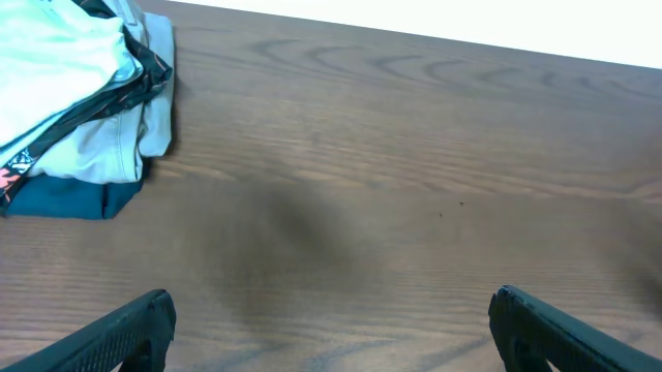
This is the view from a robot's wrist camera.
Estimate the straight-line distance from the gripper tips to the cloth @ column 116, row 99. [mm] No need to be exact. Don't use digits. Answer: three hundred fifty-two millimetres
